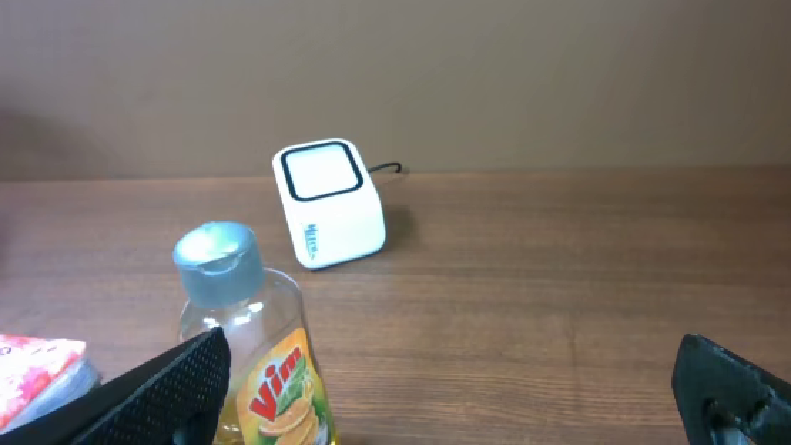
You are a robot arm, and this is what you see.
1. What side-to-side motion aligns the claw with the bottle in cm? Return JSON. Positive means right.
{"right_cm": -8.5}
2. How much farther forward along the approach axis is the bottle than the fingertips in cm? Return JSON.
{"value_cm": 8.2}
